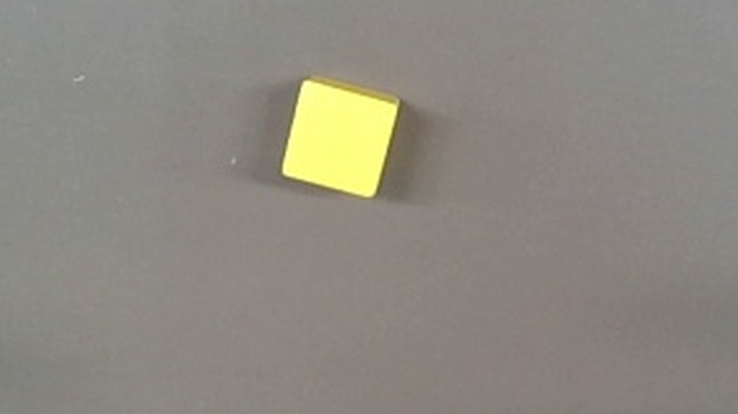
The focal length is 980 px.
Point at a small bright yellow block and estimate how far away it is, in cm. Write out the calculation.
Pixel: (339, 140)
Opposite edges: (327, 185), (353, 87)
Size in the image = √((353 − 327)² + (185 − 87)²) = 101 px
Actual size ≈ 5.1 cm
Depth = focal length × actual size / size in the image = 980 × 5.1 / 101 = 49.5 cm
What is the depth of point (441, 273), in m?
0.56
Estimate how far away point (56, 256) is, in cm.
56.8
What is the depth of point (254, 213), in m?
0.56
